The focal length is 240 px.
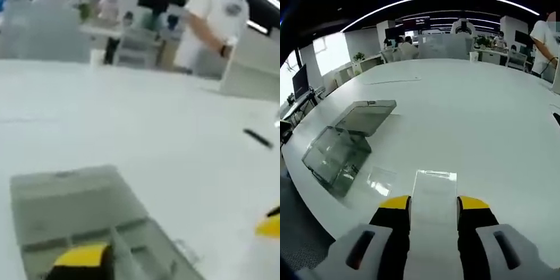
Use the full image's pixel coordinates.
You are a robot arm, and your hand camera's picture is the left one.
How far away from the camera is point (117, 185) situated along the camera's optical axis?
0.34m

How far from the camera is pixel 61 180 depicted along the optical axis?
1.088 feet

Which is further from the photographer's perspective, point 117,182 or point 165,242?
point 117,182

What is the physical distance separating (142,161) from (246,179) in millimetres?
224

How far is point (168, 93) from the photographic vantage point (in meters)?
0.95

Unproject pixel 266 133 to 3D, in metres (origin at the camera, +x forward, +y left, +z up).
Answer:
(0.781, -0.453, 0.026)

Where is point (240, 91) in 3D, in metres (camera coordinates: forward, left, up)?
(1.211, -0.538, 0.272)

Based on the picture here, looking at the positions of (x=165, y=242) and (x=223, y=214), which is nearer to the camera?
(x=165, y=242)

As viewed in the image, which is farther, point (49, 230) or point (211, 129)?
point (211, 129)

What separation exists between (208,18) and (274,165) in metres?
1.29

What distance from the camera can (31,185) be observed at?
12.11 inches

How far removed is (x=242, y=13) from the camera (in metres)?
1.45

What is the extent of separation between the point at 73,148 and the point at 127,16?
4164 mm

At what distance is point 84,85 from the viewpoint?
82.2cm

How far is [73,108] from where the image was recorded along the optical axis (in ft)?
2.07

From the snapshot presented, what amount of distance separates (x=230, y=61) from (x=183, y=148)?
74.6 centimetres

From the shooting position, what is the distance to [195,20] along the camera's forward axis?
1.45m
